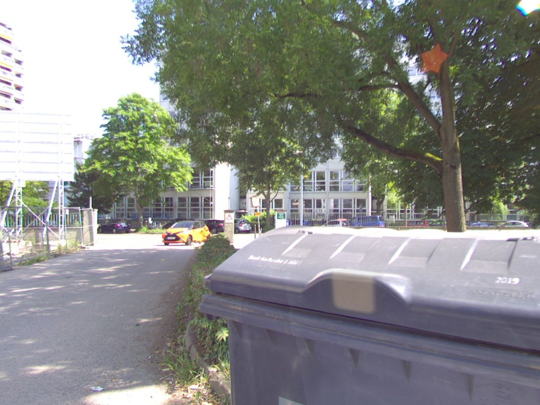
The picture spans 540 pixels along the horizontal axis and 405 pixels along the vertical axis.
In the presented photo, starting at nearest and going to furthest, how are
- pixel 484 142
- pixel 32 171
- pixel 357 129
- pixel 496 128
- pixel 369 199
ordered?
1. pixel 357 129
2. pixel 484 142
3. pixel 496 128
4. pixel 32 171
5. pixel 369 199

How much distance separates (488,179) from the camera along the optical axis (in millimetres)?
15376

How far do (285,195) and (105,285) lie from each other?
45.4m

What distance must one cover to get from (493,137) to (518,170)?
5.88 ft

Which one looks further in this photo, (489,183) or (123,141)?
(123,141)

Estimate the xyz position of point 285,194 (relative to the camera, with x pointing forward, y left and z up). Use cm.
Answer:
(5433, -211, 107)

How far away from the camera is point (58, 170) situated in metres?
21.2

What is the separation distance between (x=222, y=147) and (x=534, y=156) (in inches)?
401

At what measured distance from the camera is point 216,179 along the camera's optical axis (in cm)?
5005

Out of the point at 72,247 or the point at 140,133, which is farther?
the point at 140,133

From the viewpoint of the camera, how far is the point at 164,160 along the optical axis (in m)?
41.3

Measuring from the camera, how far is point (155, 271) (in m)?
11.8

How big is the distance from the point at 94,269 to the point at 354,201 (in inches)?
1728

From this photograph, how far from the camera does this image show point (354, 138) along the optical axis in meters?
14.1

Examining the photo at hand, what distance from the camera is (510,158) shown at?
13211 millimetres

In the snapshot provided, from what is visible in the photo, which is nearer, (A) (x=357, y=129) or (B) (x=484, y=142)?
(A) (x=357, y=129)

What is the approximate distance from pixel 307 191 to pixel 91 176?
27268mm

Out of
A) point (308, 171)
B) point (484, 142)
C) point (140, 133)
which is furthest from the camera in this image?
point (140, 133)

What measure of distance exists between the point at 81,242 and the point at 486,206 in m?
18.1

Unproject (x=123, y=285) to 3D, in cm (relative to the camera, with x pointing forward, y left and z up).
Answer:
(944, 345, -189)

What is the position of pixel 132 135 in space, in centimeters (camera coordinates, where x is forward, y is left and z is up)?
(3913, 1329, 626)

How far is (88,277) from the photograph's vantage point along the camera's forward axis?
11.1 meters

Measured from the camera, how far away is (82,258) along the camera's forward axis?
16.3m
